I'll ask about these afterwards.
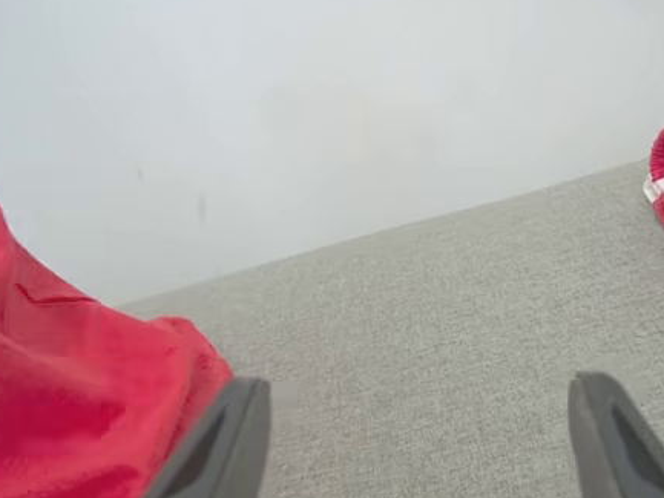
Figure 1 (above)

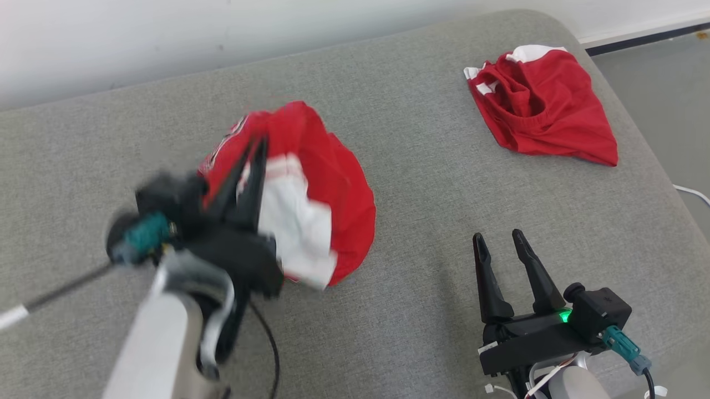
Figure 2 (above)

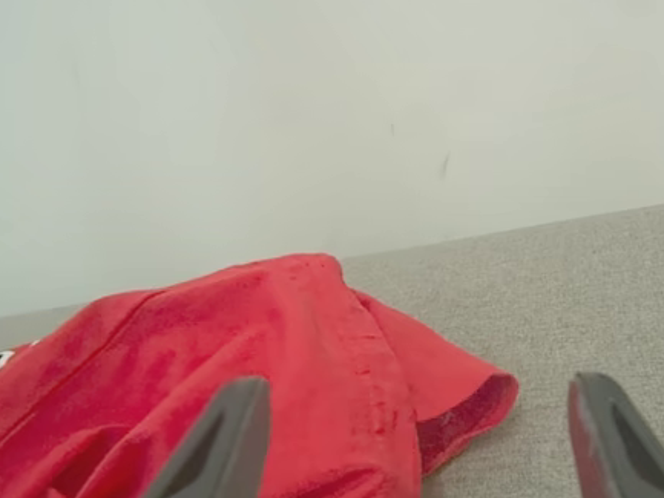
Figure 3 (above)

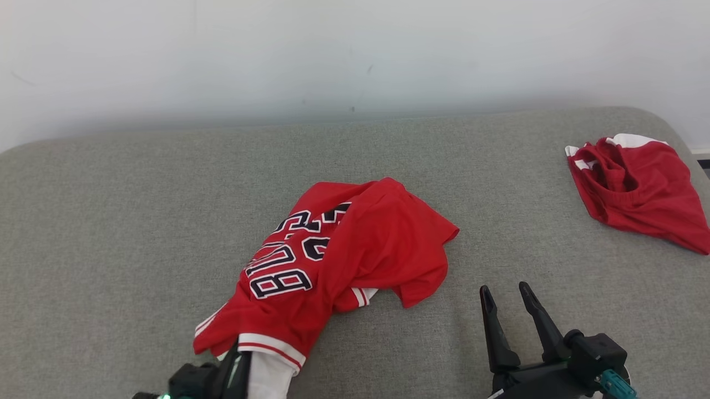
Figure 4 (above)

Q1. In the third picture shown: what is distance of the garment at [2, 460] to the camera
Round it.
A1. The camera is 0.23 meters from the garment at [2, 460].

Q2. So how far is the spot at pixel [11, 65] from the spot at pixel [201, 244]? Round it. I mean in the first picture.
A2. About 0.17 meters, straight-line.

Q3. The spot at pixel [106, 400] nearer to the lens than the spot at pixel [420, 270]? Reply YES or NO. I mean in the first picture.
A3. YES

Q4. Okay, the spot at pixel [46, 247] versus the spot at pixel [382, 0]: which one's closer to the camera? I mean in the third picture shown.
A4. The spot at pixel [382, 0] is nearer the lens.

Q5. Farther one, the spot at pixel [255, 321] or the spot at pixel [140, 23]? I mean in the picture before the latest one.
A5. the spot at pixel [140, 23]

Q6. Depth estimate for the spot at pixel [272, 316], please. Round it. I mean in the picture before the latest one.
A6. Roughly 0.25 meters.

